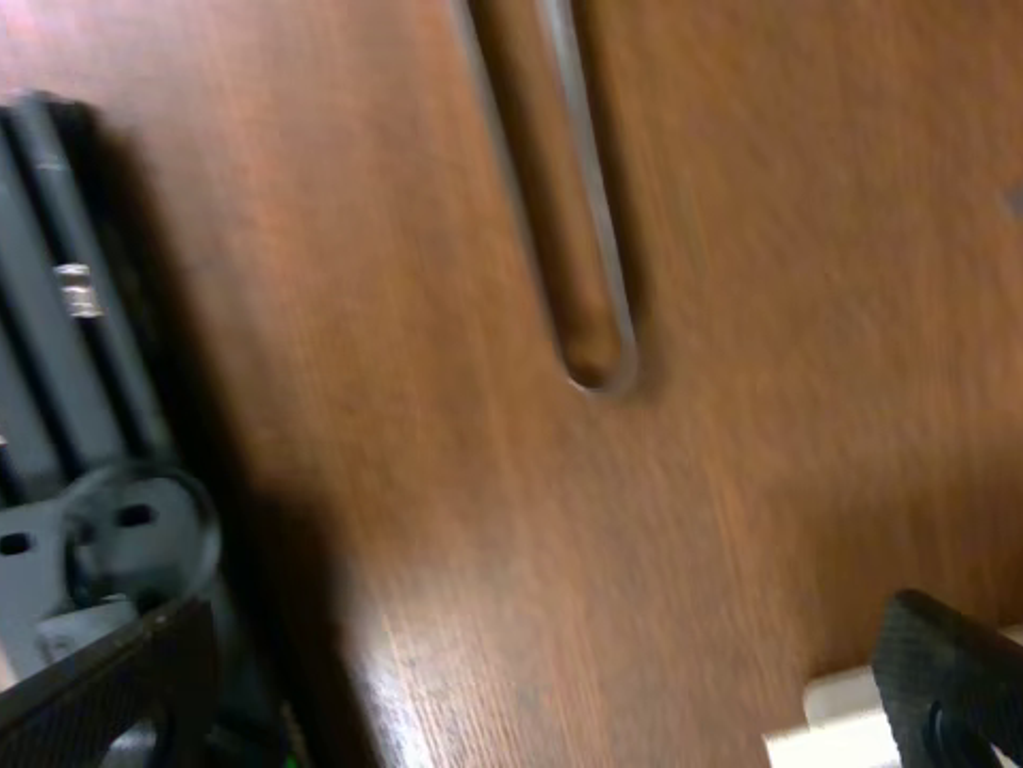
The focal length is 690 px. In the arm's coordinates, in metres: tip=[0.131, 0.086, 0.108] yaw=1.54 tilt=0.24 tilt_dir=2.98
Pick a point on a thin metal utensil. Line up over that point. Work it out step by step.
Thin metal utensil: pixel (559, 30)
Where the gripper would land: (540, 409)
Error right in the image ≈ 0.004 m
Error up in the image ≈ 0.108 m
Image right, in the arm's axes = (cos(yaw), sin(yaw)) = (cos(1.54), sin(1.54)) = (0.031, 1.000)
Image up, in the arm's axes = (-sin(yaw), cos(yaw)) = (-1.000, 0.031)
Move = error right × image right + error up × image up = 0.004 × (0.031, 1.000) + 0.108 × (-1.000, 0.031) = (-0.108, 0.007) m
Goal = tip + move = (0.131, 0.086) + (-0.108, 0.007) = (0.023, 0.093) m
Length of the move = √((-0.108)² + 0.007²) = 0.108 m
Lined up to begin with (within 0.02 m)? 0.108 ≥ 0.02, so no
